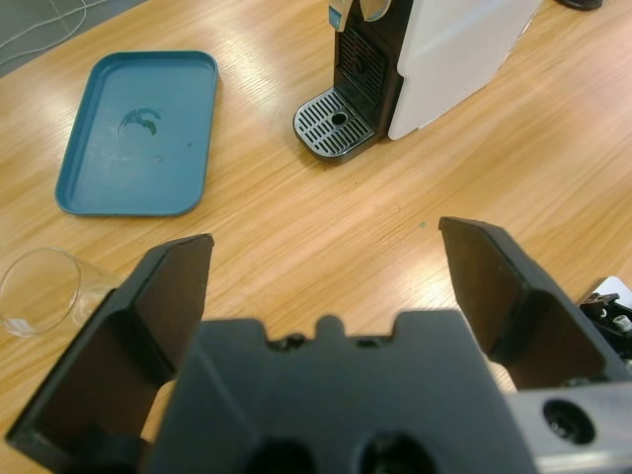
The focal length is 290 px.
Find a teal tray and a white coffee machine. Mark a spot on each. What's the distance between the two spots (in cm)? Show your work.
Teal tray: at (139, 133), depth ≈ 36.6 cm
White coffee machine: at (444, 54), depth ≈ 27.1 cm
Offset across the image ≈ 34.5 cm
Depth offset = 36.6 − 27.1 = 9.5 cm
Distance = √(offset across the image² + depth offset²) = √(34.5² + 9.5²) = 35.8 cm
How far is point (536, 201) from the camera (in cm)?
34.8
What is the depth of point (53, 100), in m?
0.379
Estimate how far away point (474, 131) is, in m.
0.374
